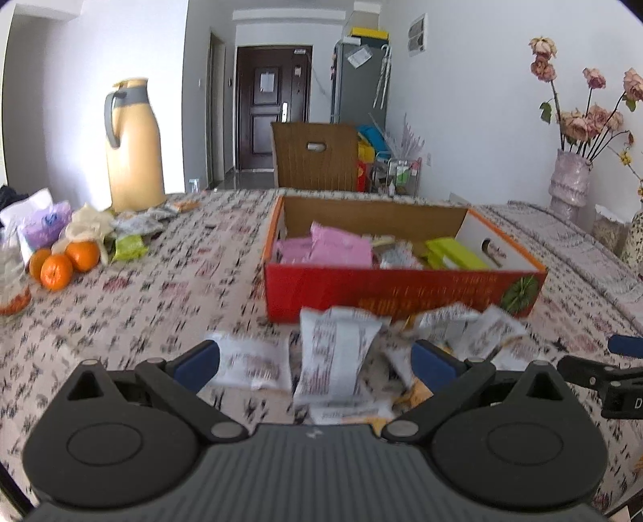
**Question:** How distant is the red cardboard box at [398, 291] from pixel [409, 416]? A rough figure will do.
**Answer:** 22 cm

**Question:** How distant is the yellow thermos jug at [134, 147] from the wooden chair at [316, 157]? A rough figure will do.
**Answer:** 83 cm

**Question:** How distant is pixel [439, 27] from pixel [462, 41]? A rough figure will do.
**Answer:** 38 cm

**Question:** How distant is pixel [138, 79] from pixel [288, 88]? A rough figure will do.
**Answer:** 432 cm

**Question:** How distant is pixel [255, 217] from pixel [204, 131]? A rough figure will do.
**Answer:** 308 cm

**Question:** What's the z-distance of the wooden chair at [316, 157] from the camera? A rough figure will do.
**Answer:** 122 cm

